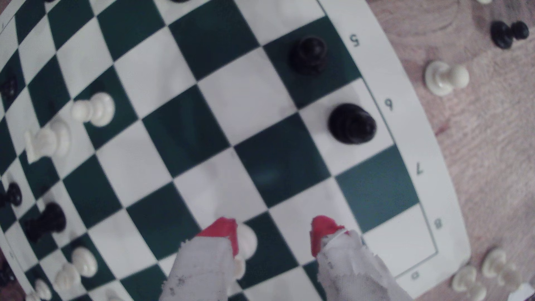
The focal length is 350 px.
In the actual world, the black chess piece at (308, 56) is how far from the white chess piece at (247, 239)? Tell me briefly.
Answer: It comes to 8.8 centimetres.
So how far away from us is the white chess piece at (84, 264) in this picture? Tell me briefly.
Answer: 16.9 centimetres from the camera.
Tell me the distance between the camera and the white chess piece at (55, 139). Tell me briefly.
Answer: Depth: 15.2 centimetres.
